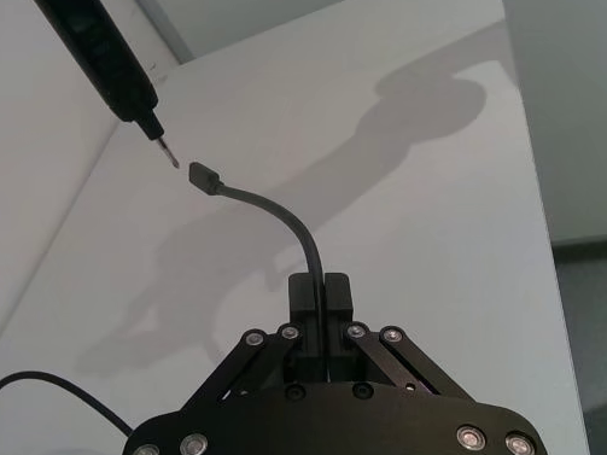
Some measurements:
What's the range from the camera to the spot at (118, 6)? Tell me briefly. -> It's about 80.0 cm away.
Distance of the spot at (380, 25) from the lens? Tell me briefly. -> Roughly 58.9 cm.
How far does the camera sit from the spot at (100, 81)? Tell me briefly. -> Roughly 24.6 cm from the viewpoint.
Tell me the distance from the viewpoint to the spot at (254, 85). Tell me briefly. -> Somewhere near 63.6 cm.
